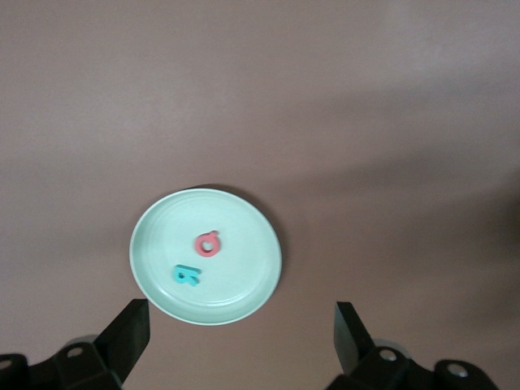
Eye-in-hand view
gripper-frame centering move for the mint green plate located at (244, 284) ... Left: 16 mm / down: 84 mm.
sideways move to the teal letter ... Left: 95 mm.
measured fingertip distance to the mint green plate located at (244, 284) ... 287 mm.
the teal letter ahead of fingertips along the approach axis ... 269 mm.
